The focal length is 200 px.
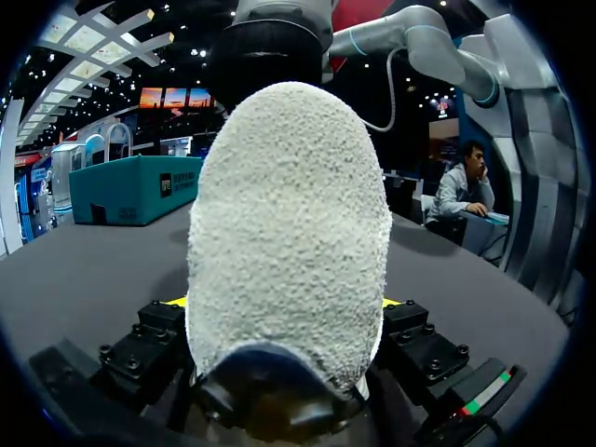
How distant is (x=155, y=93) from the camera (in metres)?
3.695

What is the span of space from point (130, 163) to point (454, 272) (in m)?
0.562

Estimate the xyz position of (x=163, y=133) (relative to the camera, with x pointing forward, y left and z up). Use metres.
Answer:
(4.197, 3.535, 2.468)

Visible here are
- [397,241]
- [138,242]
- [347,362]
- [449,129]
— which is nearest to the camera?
[347,362]

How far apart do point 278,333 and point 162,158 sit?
463 millimetres

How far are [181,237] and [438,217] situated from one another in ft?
5.126

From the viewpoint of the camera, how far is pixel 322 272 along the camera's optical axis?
51mm

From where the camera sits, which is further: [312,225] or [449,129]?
[449,129]

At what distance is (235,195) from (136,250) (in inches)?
10.47

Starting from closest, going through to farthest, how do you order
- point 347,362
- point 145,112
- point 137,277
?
1. point 347,362
2. point 137,277
3. point 145,112

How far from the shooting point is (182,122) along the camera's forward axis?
168.75 inches

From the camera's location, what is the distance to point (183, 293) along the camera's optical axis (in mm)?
151

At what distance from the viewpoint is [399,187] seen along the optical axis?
246.5 cm

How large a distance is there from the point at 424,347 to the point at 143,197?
17.18 inches

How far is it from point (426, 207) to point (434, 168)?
10.805ft

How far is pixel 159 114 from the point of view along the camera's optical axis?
3.978 meters

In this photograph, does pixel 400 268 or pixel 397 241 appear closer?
pixel 400 268

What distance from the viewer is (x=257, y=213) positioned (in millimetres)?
53

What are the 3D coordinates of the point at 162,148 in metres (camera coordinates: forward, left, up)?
(4.313, 3.556, 2.054)

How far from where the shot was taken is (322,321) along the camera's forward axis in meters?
0.049

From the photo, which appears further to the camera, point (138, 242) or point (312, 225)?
point (138, 242)

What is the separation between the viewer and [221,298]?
0.050 m

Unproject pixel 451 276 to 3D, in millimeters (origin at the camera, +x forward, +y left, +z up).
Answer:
(182, -202, -67)
